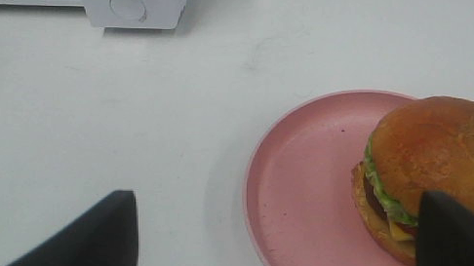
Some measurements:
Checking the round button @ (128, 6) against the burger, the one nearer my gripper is the burger.
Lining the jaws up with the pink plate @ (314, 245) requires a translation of 3.1 centimetres right and 16.6 centimetres down.
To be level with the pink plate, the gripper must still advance 20.6 centimetres.
